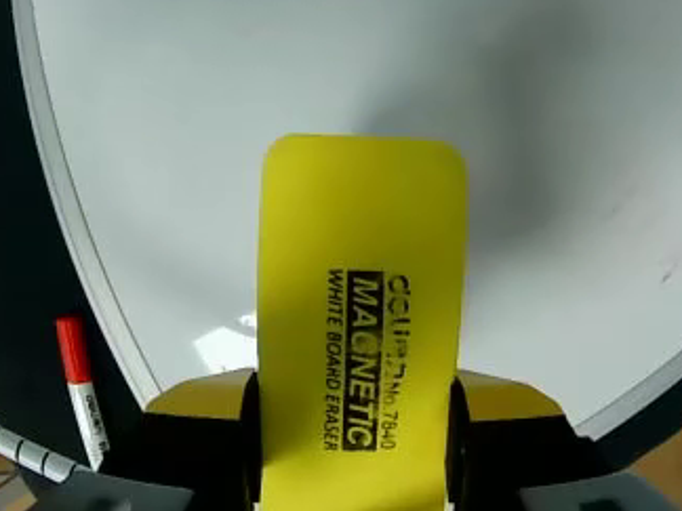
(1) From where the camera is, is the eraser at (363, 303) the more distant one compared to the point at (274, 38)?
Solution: no
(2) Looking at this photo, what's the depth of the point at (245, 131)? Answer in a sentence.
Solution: It's roughly 19.7 centimeters from the lens.
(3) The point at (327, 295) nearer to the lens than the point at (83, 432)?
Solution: yes
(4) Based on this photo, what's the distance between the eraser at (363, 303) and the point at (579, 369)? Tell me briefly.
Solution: About 16.5 centimeters, straight-line.
